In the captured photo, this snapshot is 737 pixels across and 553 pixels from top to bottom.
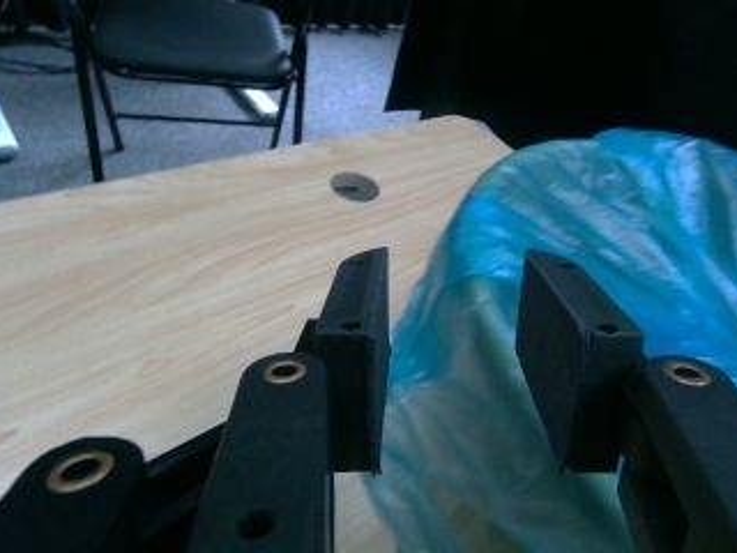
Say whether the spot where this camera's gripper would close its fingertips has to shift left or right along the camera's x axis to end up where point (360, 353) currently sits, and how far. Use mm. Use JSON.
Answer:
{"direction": "left", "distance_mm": 21}

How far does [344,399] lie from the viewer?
0.078 meters

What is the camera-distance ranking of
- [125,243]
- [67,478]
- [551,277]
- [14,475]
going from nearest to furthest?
1. [67,478]
2. [551,277]
3. [14,475]
4. [125,243]

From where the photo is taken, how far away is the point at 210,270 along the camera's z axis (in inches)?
15.28

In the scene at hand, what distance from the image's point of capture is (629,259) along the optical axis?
177 mm

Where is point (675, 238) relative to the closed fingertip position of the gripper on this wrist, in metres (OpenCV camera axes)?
(0.102, -0.022, 0.076)

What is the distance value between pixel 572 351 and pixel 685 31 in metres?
1.322

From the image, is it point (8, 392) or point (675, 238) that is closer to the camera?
point (675, 238)

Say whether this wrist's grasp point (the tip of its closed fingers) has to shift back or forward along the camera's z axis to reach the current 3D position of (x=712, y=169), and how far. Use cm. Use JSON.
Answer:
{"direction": "forward", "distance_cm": 9.1}

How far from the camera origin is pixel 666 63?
3.640 ft

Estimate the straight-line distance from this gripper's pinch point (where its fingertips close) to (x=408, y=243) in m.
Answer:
0.351

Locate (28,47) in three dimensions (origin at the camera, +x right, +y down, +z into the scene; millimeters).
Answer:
(-1112, -754, 1720)

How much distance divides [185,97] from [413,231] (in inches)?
56.81

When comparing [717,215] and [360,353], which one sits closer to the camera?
[360,353]

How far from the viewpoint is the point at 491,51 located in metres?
1.381

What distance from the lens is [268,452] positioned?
5.7 centimetres

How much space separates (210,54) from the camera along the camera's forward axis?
1016mm

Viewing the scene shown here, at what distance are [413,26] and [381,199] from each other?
107.4 centimetres

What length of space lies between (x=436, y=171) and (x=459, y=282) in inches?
17.45

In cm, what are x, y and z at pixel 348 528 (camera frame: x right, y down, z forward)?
(-1.0, 13.8, 27.4)

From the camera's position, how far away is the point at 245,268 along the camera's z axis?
397 millimetres

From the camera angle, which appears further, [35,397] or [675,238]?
[35,397]

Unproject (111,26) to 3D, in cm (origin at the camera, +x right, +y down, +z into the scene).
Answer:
(-50.1, -49.1, 101.3)

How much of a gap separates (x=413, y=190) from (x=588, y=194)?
13.46 inches

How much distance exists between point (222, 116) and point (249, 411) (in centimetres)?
172.3

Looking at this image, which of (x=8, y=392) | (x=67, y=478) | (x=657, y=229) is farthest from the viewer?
(x=8, y=392)

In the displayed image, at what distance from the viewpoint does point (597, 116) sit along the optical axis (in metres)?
1.277
